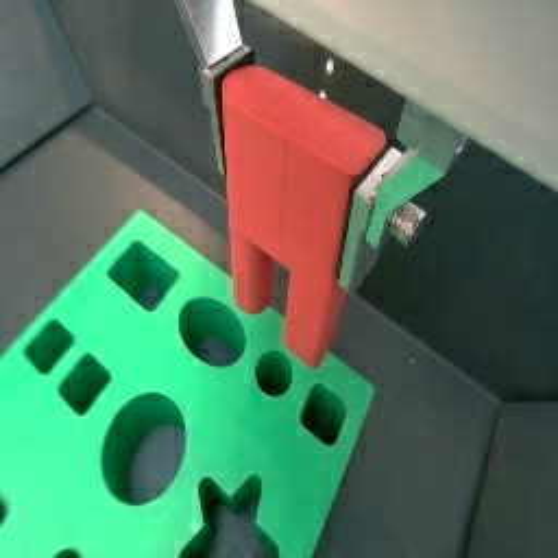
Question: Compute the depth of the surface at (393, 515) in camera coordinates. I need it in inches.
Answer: Approximately 9.8 in.

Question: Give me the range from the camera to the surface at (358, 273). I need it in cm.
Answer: Approximately 12.8 cm.

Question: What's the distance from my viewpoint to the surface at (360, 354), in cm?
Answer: Approximately 30.8 cm.

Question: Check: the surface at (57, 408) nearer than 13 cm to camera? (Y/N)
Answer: N.

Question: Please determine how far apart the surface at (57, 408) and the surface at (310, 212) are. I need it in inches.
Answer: Approximately 8.2 in.

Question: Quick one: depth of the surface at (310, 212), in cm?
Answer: Approximately 12.4 cm.

